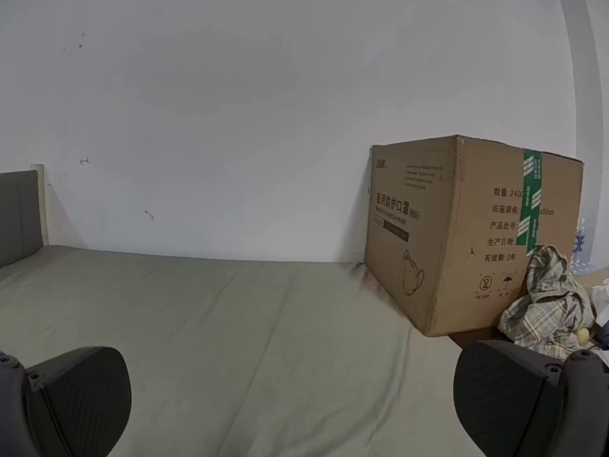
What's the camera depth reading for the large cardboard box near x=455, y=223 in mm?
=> 618mm
